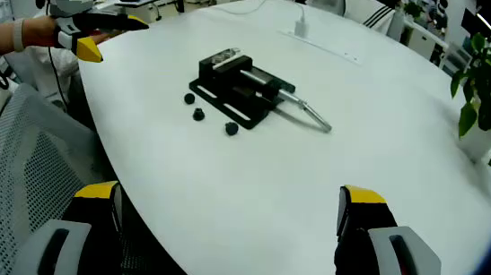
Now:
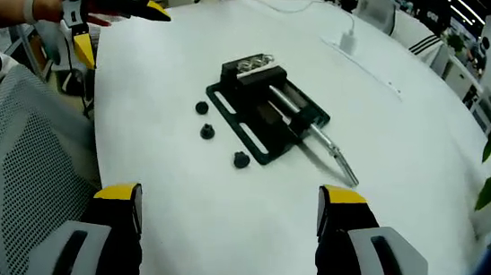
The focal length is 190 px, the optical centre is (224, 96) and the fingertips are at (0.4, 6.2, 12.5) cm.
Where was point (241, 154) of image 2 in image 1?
[230, 124]
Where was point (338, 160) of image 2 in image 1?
[308, 112]
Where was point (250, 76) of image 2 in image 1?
[224, 66]
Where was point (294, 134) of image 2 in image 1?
[268, 100]
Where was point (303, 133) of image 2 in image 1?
[275, 99]
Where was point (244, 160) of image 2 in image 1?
[234, 128]
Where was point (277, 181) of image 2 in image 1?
[264, 139]
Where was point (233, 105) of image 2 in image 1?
[214, 92]
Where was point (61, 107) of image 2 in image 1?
[66, 118]
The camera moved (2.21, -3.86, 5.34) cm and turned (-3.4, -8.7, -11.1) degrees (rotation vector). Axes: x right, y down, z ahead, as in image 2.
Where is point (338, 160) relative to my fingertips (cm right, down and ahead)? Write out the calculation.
Same point in image 1: (308, 112)
Lens distortion: too large to triangulate
Depth by eye ≈ 18.3 cm
Right of the camera ≈ 13.2 cm
Down from the camera ≈ 7.4 cm
From the fingertips = (right, down, depth) − fingertips = (13.2, 7.4, 18.3) − (0.4, 6.2, 12.5) = (12.8, 1.2, 5.8) cm
Is that point where the fingertips would close? no
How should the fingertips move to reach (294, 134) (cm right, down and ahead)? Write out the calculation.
Same point in image 1: (268, 100)
Lens distortion: small
Corrected for the turn = (268, 100) rotated by (3.4, 8.7, 11.1) degrees = (299, 100)
Disparity in y = 100 − 134 = -34 px
Pixels from centre = 100 − 96 = 4 px
Depth = (focal length × move down − pixels from centre × move ahead) / disparity = (190 × (-3.86) − 4 × 5.34) / (-34) = (-733.4 − 21.36) / (-34) = -754.76 / (-34) = 22.2 cm
Right of the camera ≈ 8.7 cm
Down from the camera ≈ 4.7 cm
From the fingertips = (right, down, depth) − fingertips = (8.7, 4.7, 22.2) − (0.4, 6.2, 12.5) = (8.3, -1.5, 9.7) cm
Is that point where the fingertips would close? no
